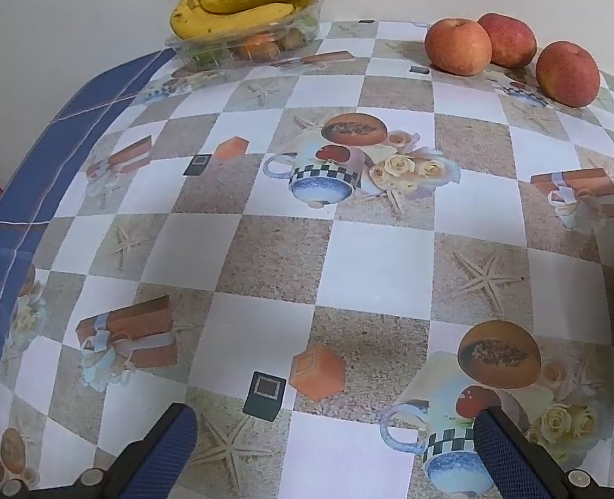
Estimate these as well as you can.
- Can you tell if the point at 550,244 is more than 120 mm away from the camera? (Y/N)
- Y
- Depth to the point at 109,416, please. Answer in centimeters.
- It's 17.5 cm away.
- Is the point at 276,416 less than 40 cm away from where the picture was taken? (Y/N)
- Y
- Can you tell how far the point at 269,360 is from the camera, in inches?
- Close to 7.0 in.
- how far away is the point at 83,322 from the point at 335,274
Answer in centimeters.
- Just about 19.8 cm.
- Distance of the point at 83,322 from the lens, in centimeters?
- Somewhere near 21.6 cm.
